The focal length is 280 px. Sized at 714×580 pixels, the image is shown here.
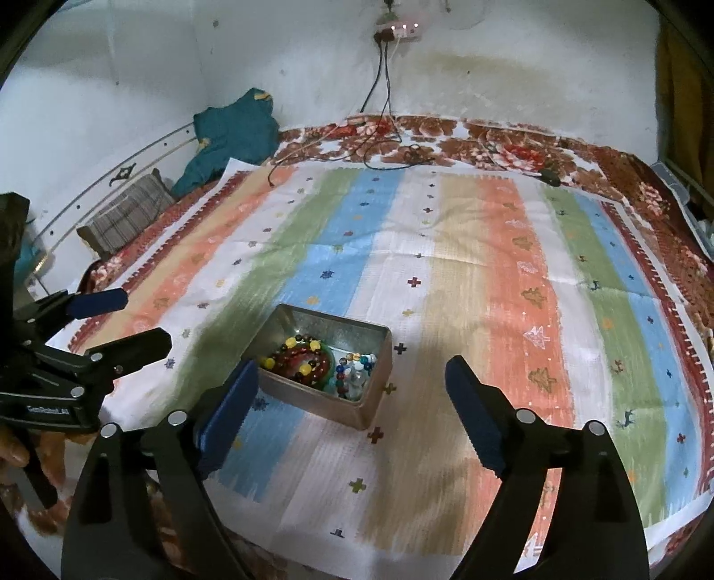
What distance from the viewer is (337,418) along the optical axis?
25.1 cm

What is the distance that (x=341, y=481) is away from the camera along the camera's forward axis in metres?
0.209

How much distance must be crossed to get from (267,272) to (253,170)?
0.584m

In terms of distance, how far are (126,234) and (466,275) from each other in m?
0.952

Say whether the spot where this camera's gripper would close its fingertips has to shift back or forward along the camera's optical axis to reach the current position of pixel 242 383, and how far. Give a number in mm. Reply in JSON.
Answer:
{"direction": "back", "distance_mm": 36}

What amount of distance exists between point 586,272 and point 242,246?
660 millimetres

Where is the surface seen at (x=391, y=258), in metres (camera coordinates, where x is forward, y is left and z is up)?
(0.436, -0.055, 0.054)

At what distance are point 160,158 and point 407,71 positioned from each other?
3.410 ft

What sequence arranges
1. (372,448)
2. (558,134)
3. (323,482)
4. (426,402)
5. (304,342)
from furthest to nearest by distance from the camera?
(558,134)
(304,342)
(426,402)
(372,448)
(323,482)

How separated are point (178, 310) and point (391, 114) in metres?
0.966

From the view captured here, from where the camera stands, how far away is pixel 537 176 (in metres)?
0.609

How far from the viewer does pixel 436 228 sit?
477 millimetres

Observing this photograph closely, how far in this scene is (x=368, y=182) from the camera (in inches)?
25.59

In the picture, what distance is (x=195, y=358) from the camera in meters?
0.334

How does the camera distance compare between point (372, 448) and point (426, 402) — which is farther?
point (426, 402)

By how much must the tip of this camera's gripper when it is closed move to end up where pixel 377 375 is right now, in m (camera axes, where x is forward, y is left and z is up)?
(0.118, -0.019, -0.042)

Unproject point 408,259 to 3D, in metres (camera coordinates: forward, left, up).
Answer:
(0.428, -0.083, 0.050)

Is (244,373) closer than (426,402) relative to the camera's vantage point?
Yes

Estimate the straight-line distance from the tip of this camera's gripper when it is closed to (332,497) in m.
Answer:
0.166

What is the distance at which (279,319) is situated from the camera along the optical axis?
12.57 inches

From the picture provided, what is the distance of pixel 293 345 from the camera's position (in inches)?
13.08

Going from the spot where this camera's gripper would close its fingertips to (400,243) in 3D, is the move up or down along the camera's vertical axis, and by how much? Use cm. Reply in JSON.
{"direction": "up", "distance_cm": 11.7}

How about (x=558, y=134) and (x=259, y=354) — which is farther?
(x=558, y=134)

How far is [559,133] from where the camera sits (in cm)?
68.4

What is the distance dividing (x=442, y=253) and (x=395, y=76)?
805 millimetres

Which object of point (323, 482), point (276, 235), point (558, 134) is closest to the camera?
point (323, 482)

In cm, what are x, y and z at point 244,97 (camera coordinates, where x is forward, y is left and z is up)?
(93.5, 50.8, 88.0)
